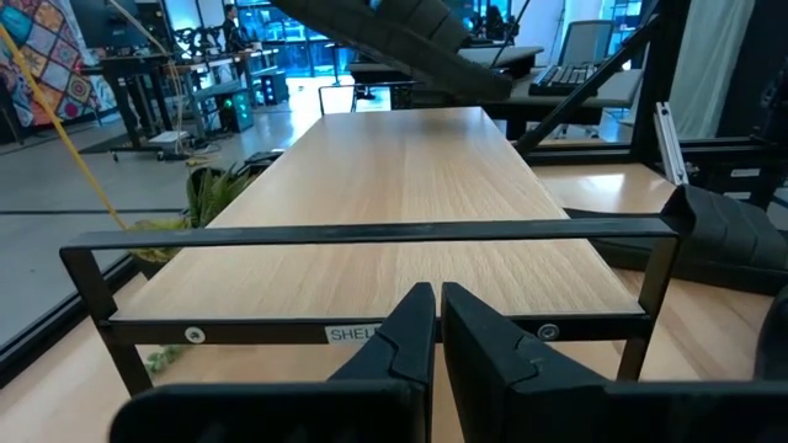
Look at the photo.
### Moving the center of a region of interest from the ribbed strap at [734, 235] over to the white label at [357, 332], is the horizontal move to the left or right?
Left

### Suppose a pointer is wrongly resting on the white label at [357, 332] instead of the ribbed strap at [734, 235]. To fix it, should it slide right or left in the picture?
Right

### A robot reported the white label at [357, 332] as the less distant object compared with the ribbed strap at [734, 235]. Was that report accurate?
Yes

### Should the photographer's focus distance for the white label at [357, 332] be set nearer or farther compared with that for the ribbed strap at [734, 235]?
Nearer

